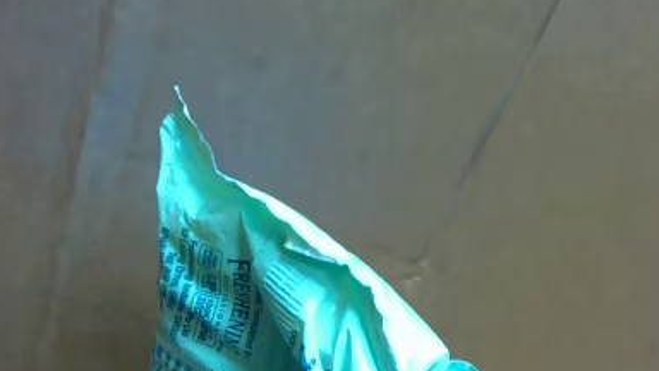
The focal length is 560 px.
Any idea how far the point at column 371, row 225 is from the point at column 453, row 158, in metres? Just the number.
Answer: 0.044
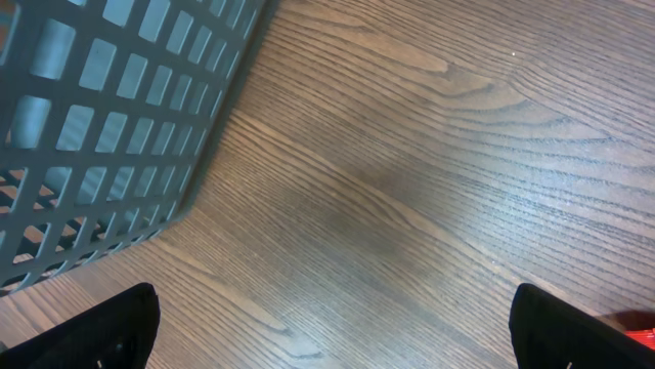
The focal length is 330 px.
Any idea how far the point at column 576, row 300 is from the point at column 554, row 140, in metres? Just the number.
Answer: 0.127
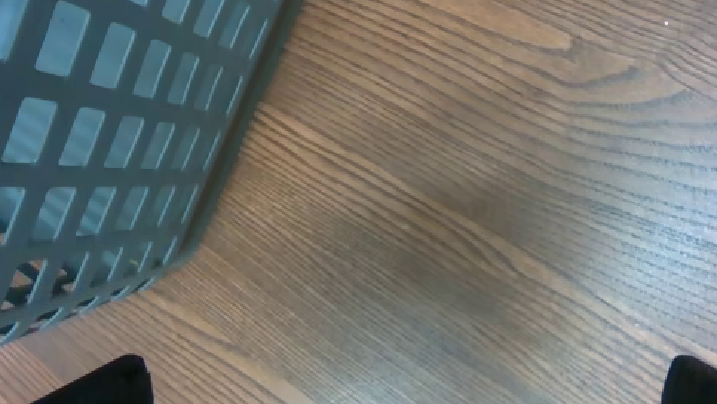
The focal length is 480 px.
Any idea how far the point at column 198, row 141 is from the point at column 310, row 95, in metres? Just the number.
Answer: 0.083
